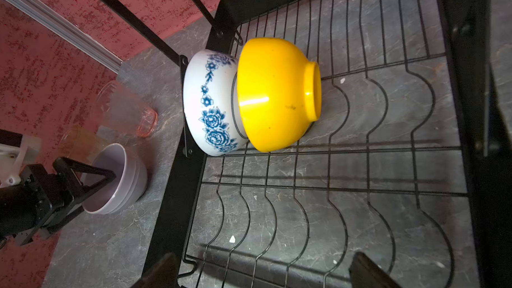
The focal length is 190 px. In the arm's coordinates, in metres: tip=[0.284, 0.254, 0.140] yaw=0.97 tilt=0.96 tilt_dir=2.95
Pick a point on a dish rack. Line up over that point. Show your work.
Dish rack: pixel (394, 182)
Spot straight below the gripper: (319, 251)
Gap right in the picture ≈ 0.079 m
Gap up in the picture ≈ 0.059 m
Picture right, in the arm's axes = (cos(yaw), sin(yaw)) = (cos(0.97), sin(0.97)) = (0.565, 0.825)
Picture up, in the arm's axes = (-sin(yaw), cos(yaw)) = (-0.825, 0.565)
Move = gap right × picture right + gap up × picture up = 0.079 × (0.565, 0.825) + 0.059 × (-0.825, 0.565) = (-0.004, 0.099) m
New position = tip + move = (0.284, 0.254) + (-0.004, 0.099) = (0.280, 0.353) m
Length of the move = √((-0.004)² + 0.099²) = 0.099 m
Already lined up (within 0.02 m)? 0.099 ≥ 0.02, so no
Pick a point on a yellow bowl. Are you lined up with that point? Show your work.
Yellow bowl: pixel (278, 79)
Spot straight below the gripper: (319, 251)
Gap right in the picture ≈ 0.006 m, after correcting for the viewing angle (in raw pixels, the point is left of the landing spot)
Gap up in the picture ≈ 0.126 m
Picture right, in the arm's axes = (cos(yaw), sin(yaw)) = (cos(0.97), sin(0.97)) = (0.565, 0.825)
Picture up, in the arm's axes = (-sin(yaw), cos(yaw)) = (-0.825, 0.565)
Move = gap right × picture right + gap up × picture up = 0.006 × (0.565, 0.825) + 0.126 × (-0.825, 0.565) = (-0.101, 0.076) m
New position = tip + move = (0.284, 0.254) + (-0.101, 0.076) = (0.183, 0.330) m
Length of the move = √((-0.101)² + 0.076²) = 0.126 m
Lined up (within 0.02 m)? 0.126 ≥ 0.02, so no
